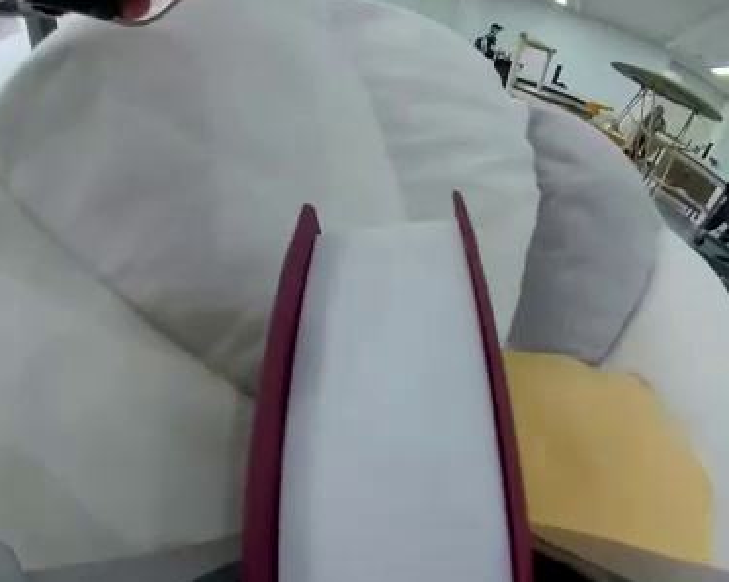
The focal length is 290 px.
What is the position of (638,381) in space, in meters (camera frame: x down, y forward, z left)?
(0.070, 0.199, -0.259)

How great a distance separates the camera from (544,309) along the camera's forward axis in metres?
0.268

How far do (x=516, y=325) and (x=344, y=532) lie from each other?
0.866 ft

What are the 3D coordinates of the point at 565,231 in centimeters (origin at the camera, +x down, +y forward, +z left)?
(-7.1, 26.5, -19.8)

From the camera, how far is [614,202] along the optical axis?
262 millimetres

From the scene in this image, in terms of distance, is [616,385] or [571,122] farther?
[571,122]

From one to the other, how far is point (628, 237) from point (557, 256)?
10.1 centimetres

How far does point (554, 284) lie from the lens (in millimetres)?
266

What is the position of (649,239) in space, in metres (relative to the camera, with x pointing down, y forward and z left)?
(-0.088, 0.270, -0.334)

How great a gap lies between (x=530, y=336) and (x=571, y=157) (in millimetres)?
204

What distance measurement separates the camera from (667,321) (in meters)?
0.223

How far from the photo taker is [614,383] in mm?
194

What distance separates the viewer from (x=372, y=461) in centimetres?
11.4

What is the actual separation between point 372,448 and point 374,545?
45mm

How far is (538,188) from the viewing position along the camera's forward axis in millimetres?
283

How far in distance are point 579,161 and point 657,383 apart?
0.819ft

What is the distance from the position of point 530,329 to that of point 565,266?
0.074 meters

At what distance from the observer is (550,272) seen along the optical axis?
0.881 ft

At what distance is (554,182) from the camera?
275 millimetres
